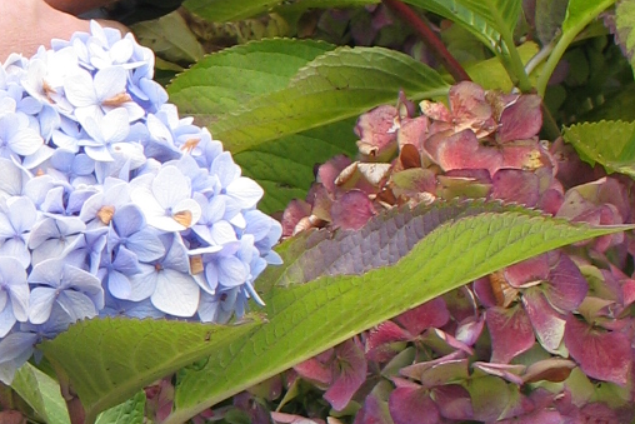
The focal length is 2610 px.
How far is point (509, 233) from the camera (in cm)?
83.0
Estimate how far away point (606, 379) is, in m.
0.962
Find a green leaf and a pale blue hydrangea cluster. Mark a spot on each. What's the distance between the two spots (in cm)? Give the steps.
Green leaf: pixel (366, 295), depth ≈ 83.6 cm
Pale blue hydrangea cluster: pixel (36, 217), depth ≈ 84.3 cm
Gap in the image plane ≈ 10.9 cm
Depth gap = 84.3 − 83.6 = 0.7 cm
Total distance = √(gap in the image plane² + depth gap²) = √(10.9² + 0.7²) = 10.9 cm
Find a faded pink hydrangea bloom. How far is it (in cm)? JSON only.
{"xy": [504, 335], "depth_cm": 95.0}
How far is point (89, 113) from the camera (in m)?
0.875
